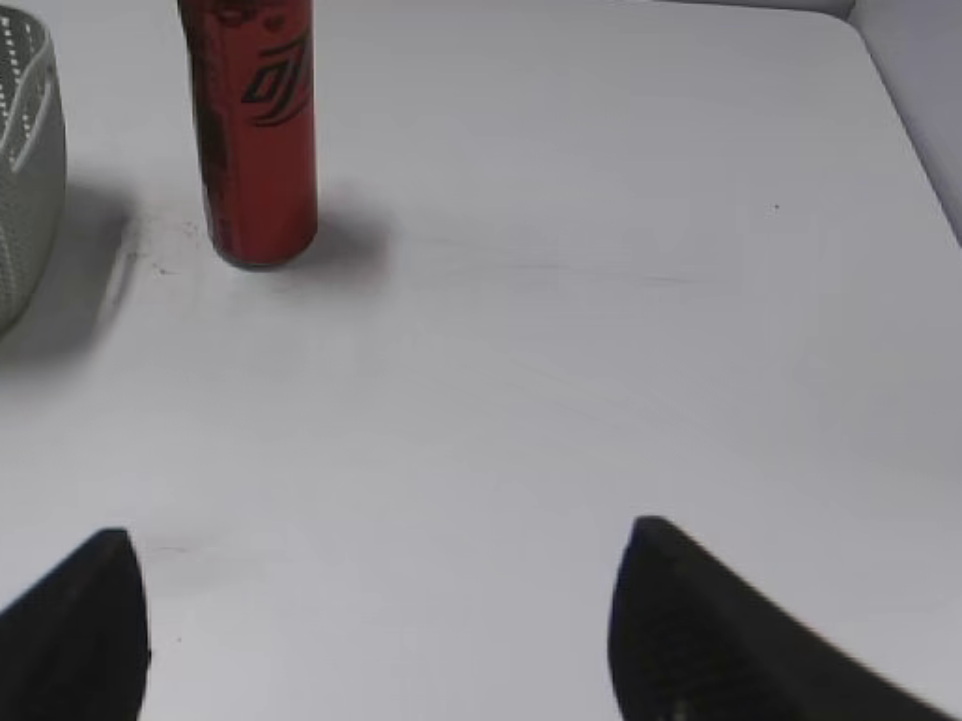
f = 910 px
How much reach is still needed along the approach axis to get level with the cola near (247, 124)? about 12 in
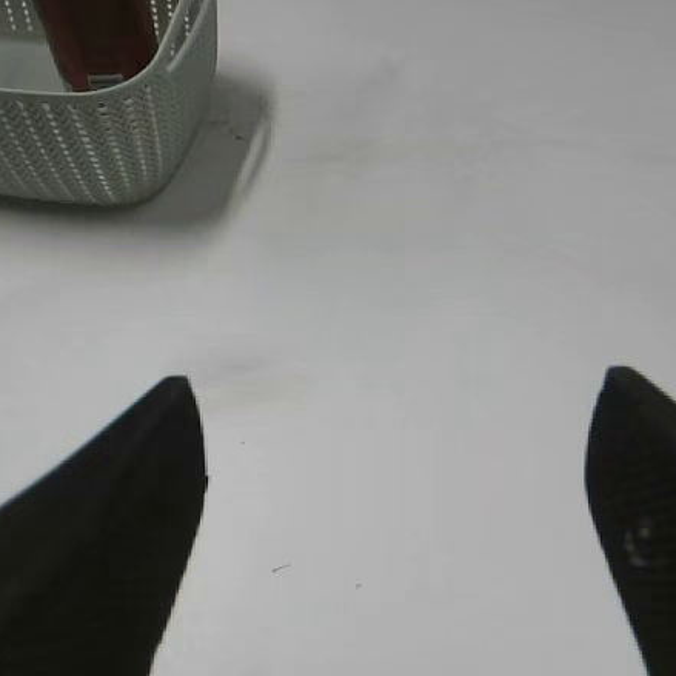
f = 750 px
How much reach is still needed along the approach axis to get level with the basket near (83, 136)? about 10 in
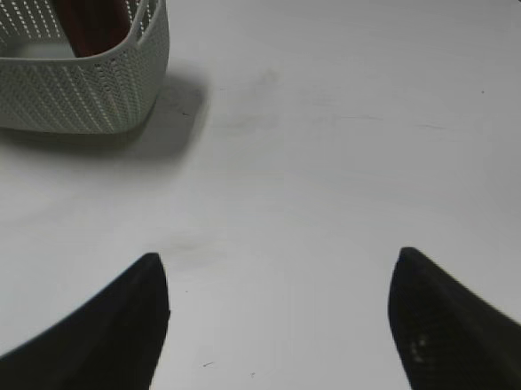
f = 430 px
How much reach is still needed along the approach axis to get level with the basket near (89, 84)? about 9 in
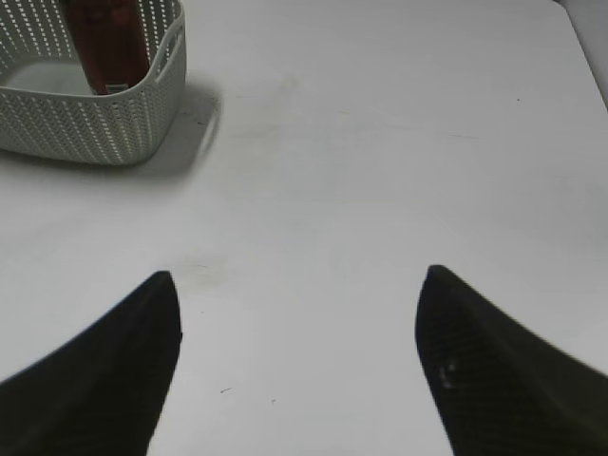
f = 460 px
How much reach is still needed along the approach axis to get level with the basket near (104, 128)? about 10 in
